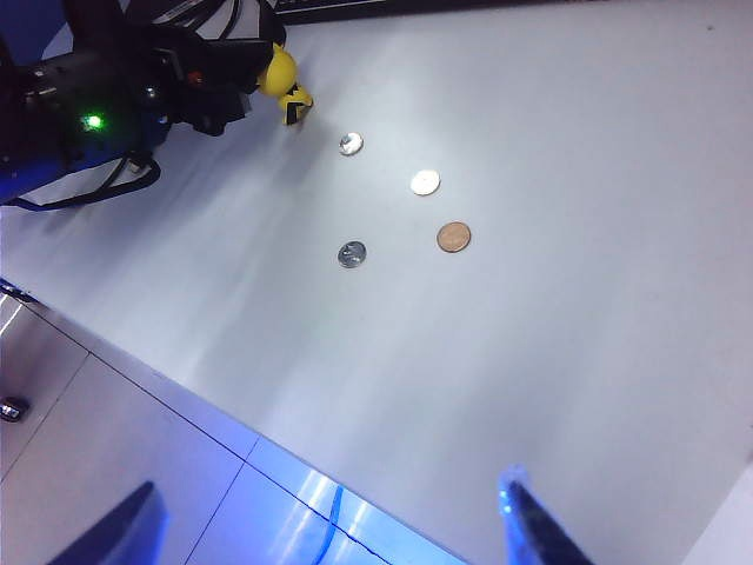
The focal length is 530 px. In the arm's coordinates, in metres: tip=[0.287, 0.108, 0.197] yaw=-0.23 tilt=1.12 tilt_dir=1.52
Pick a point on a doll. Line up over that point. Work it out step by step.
Doll: pixel (279, 73)
Spot straight below the gripper: (501, 558)
Offset right in the image ~ -0.116 m
Offset up in the image ~ 0.295 m
Image right, in the arm's axes = (cos(yaw), sin(yaw)) = (cos(-0.23), sin(-0.23)) = (0.974, -0.228)
Image up, in the arm's axes = (-sin(yaw), cos(yaw)) = (0.228, 0.974)
Move = offset right * image right + offset up * image up = -0.116 * (0.974, -0.228) + 0.295 * (0.228, 0.974) = (-0.046, 0.314) m
New position = tip + move = (0.287, 0.108) + (-0.046, 0.314) = (0.241, 0.422) m
Length of the move = sqrt((-0.046)**2 + 0.314**2) = 0.317 m
Already lined up (within 0.02 m)? 0.317 >= 0.02, so no
